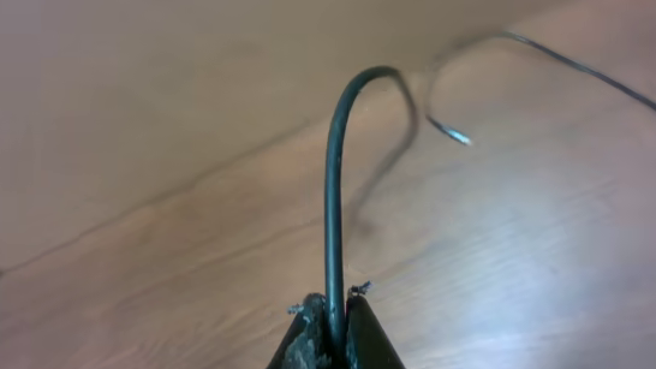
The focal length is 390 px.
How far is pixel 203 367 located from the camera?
596mm

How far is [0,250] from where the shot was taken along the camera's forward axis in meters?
0.817

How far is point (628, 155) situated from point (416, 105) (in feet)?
0.868

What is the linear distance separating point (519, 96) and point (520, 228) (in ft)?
0.568

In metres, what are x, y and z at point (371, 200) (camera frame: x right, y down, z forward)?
(0.062, 0.021, 0.546)

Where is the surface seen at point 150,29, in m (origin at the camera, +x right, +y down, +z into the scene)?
(-0.199, -0.175, 0.440)

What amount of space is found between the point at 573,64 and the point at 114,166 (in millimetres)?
689

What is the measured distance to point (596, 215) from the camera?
0.410m

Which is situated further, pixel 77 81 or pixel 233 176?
pixel 233 176

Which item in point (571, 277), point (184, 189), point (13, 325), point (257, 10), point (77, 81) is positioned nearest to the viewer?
point (571, 277)

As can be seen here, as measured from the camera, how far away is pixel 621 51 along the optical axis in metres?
0.445

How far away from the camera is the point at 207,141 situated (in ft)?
2.090

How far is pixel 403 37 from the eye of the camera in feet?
1.720

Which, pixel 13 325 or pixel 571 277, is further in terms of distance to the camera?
pixel 13 325

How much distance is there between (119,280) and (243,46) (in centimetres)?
51.6

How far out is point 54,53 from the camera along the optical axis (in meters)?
0.444

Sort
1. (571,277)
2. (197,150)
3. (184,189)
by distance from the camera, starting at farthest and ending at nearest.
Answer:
1. (184,189)
2. (197,150)
3. (571,277)

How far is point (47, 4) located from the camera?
0.394 metres

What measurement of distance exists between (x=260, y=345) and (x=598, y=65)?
0.576 m

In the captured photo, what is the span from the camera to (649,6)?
445 millimetres

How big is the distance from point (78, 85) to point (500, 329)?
57.7cm

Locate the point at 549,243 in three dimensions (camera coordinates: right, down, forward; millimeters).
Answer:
(247, 66, 424)

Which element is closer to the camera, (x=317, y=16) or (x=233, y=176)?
(x=317, y=16)
